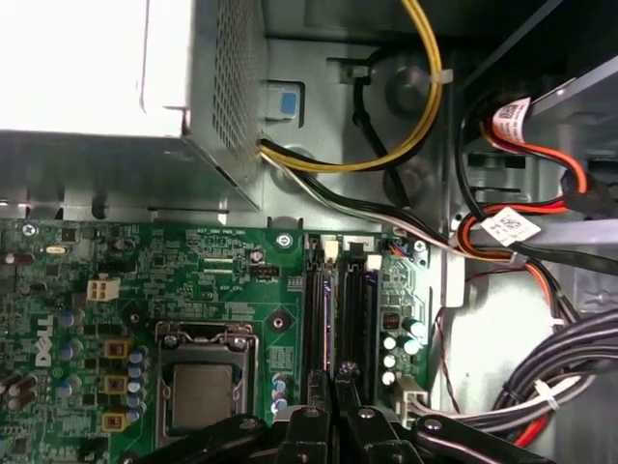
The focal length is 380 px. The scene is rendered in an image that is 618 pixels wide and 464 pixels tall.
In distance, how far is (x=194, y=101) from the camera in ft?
0.213

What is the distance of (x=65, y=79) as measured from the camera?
0.061 m

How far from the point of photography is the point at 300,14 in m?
0.194

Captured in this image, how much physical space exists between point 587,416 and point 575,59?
0.209 m

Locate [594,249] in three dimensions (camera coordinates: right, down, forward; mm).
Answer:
(112, 5, 149)

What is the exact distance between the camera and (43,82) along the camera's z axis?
0.061m

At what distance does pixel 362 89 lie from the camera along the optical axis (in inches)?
8.58

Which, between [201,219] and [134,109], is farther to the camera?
[201,219]

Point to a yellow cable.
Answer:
[433, 102]

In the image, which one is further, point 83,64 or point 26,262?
point 26,262

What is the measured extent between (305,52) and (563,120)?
0.446 feet

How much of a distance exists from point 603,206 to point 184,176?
5.42 inches

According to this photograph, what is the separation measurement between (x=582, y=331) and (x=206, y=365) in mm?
171

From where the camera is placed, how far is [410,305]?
0.671ft

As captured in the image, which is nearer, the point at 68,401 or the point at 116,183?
the point at 116,183

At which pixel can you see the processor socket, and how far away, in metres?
(204, 391), 0.194 metres

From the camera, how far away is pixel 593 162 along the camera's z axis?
21.6 cm

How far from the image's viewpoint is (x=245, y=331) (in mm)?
201

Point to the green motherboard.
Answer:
(194, 272)

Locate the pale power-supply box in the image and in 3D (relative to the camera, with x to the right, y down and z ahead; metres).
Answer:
(98,68), at (-0.034, -0.028, 0.062)

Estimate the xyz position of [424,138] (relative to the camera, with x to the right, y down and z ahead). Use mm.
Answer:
(48, -41, 158)
